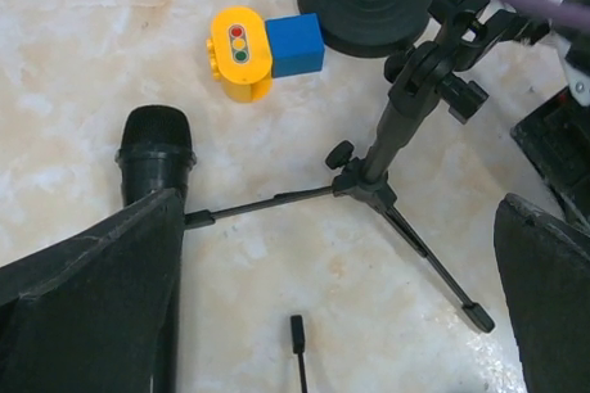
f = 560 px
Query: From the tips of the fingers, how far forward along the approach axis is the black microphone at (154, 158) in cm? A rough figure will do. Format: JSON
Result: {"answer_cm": 13}
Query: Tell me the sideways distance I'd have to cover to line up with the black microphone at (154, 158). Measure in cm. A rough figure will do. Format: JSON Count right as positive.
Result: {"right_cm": -11}
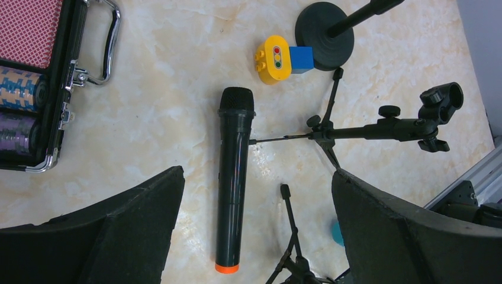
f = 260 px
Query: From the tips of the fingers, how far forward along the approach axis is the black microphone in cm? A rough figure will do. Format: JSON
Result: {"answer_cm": 15}
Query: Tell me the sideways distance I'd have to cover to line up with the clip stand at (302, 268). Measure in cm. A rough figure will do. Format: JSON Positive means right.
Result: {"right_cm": 6}
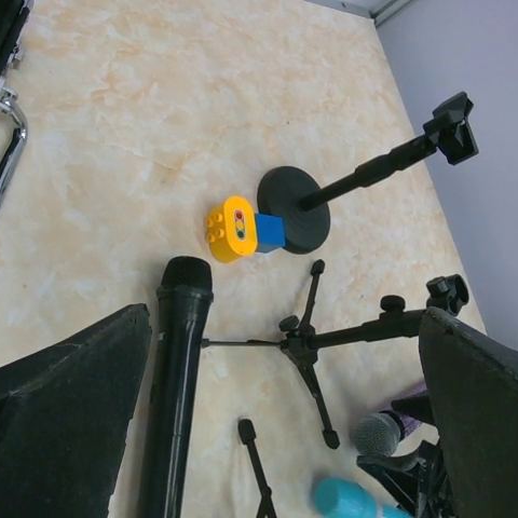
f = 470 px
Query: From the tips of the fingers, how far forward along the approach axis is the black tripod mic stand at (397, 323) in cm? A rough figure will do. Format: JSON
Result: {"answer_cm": 13}
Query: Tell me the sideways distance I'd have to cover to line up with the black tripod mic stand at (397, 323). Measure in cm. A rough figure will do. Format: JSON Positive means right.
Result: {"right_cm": 10}
